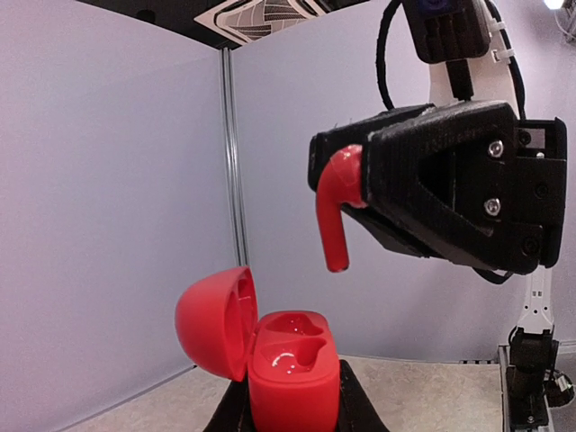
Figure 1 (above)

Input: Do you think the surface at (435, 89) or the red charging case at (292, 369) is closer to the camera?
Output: red charging case at (292, 369)
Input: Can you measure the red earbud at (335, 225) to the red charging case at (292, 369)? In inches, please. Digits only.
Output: 1.5
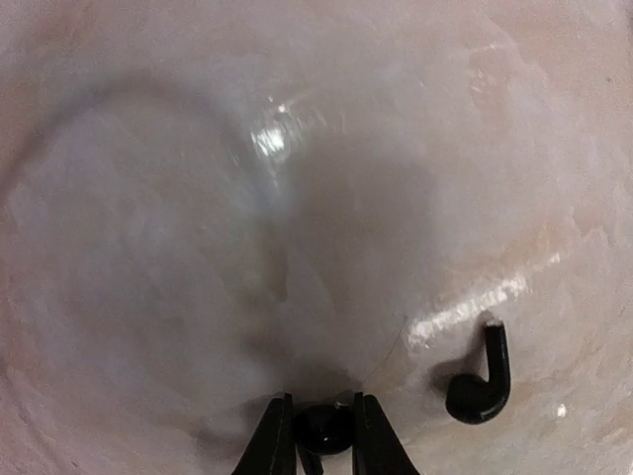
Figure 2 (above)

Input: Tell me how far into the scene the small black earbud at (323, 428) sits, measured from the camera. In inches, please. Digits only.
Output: 3.5
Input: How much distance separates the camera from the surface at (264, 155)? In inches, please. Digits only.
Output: 3.3
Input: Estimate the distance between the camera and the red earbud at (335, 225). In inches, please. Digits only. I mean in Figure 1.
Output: 3.2
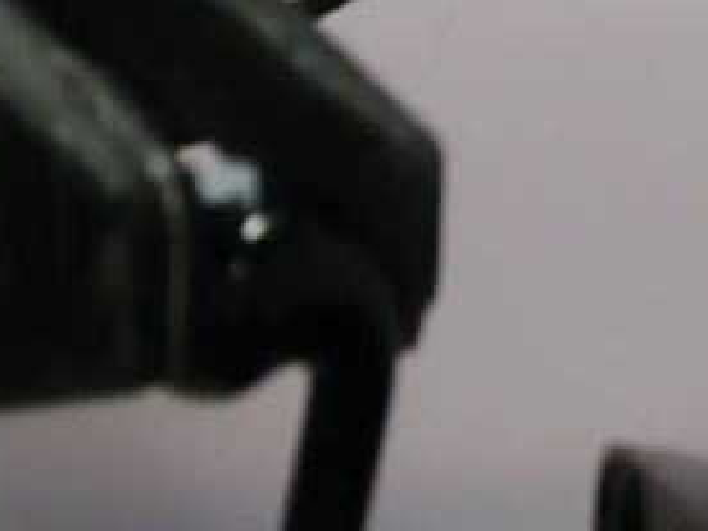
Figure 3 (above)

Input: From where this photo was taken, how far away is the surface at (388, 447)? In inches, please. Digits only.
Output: 31.4
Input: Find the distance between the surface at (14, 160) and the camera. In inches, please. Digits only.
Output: 3.2
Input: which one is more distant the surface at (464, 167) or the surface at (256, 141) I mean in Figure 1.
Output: surface at (256, 141)
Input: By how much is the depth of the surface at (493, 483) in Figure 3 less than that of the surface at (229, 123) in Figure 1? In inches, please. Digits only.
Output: 5.4
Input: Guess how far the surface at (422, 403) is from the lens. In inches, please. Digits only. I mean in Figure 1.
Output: 19.1
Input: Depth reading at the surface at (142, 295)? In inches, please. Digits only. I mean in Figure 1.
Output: 26.7
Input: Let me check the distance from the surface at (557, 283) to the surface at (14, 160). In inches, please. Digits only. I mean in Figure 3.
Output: 28.5
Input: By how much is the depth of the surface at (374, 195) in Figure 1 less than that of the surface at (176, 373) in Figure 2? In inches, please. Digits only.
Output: 0.8
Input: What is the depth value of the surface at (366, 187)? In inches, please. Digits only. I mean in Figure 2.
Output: 3.4
